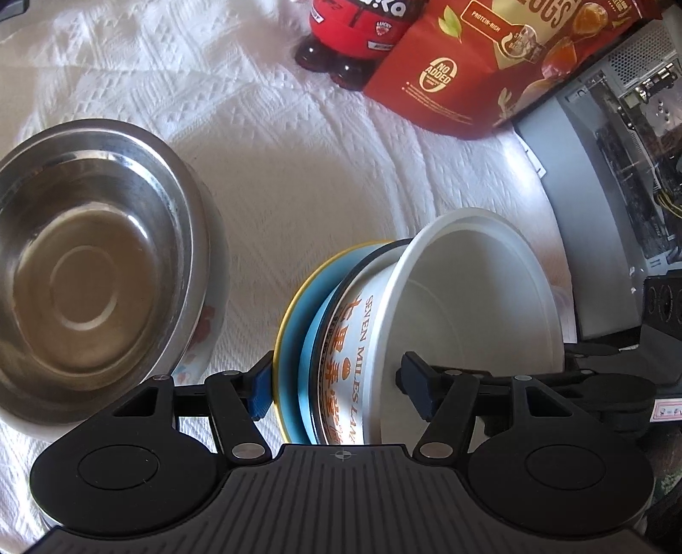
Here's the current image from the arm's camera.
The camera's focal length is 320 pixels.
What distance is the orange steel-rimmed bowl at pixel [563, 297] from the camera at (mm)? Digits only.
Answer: not in this picture
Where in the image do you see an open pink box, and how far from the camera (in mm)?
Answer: can't see any open pink box
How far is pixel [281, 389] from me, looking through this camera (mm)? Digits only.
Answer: 119
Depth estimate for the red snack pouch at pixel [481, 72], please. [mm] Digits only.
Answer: 231
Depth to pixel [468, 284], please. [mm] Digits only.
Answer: 167
